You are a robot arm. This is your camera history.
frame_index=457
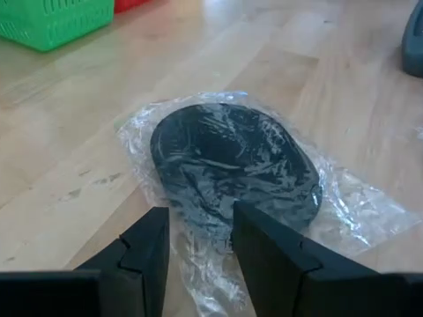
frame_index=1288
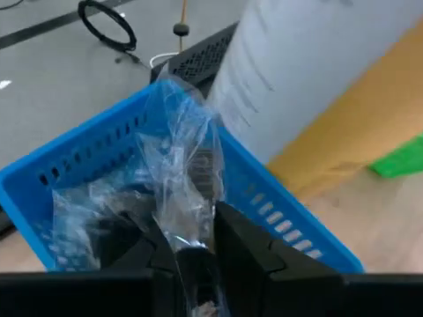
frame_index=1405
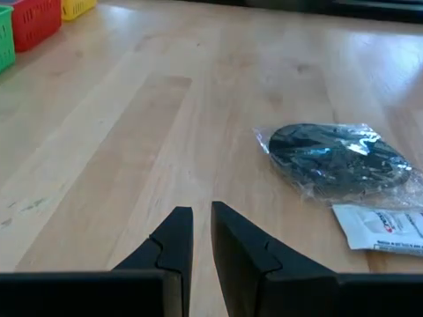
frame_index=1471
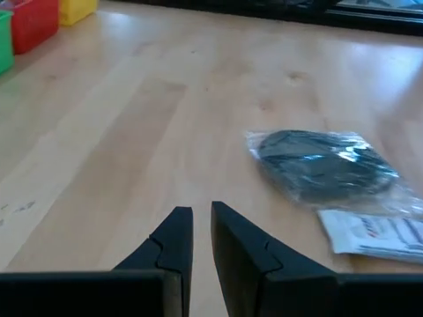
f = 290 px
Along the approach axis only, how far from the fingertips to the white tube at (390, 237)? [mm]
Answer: The white tube at (390, 237): 41 millimetres.
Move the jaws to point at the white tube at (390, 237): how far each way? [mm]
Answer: You'd go 115 millimetres to the right and 40 millimetres down.
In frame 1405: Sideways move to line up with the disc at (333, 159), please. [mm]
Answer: Probably 105 millimetres to the right.
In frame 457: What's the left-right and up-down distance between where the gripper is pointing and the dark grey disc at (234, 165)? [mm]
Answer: 21 millimetres to the right and 5 millimetres up, then it's aligned.
